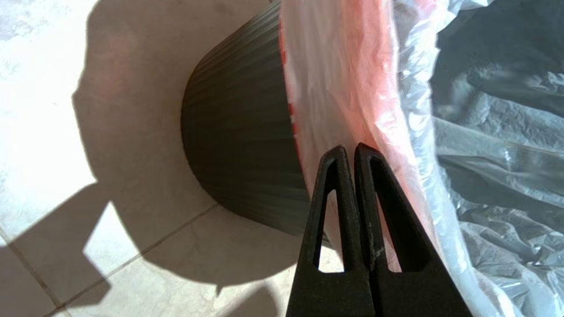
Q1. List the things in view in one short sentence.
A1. A dark bin lined with a translucent plastic bag with red along its edge, a light tiled floor with shadows on it, and black gripper fingers are in view.

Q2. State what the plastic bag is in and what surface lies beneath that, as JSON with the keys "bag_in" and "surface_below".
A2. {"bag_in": "dark bin", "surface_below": "tiled floor"}

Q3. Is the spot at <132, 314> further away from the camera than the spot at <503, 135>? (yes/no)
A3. yes

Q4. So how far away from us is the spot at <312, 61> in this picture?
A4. 5.4 inches

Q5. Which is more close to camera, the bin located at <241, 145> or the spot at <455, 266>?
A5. the spot at <455, 266>

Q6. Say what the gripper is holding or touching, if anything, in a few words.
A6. Possibly touching the plastic bag; no object clearly held.

